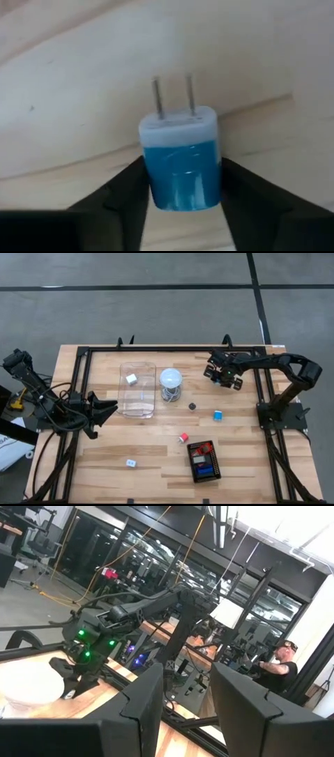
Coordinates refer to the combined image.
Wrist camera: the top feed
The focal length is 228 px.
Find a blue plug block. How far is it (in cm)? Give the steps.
Location: (181, 163)
Edge pixels: (142, 147), (218, 139)
Span in the image = √((218 - 142)² + (147 - 139)²) = 76 px
True span ≈ 2.9 cm
Distance = focal length × true span / span in the image = 228 × 2.9 / 76 = 8.7 cm
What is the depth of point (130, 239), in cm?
6.9
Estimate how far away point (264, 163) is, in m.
0.10
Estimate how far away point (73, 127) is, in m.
0.12
